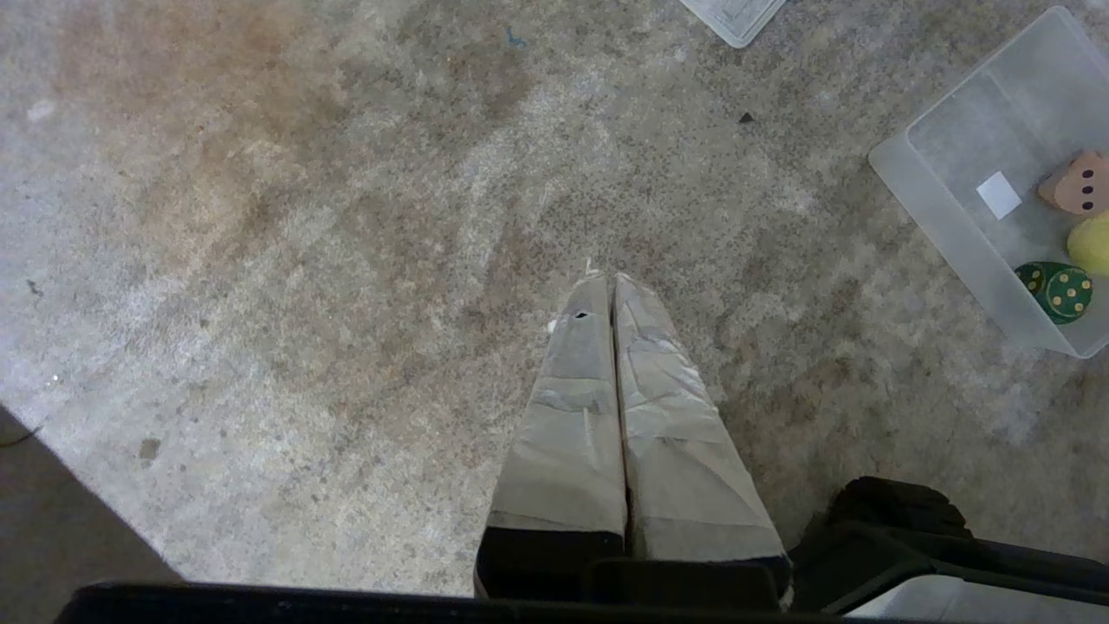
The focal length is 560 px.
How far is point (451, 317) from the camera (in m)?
0.56
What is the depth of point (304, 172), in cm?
55.2
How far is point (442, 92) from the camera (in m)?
0.55
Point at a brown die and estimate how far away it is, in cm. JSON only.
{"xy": [1076, 189], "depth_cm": 52.0}
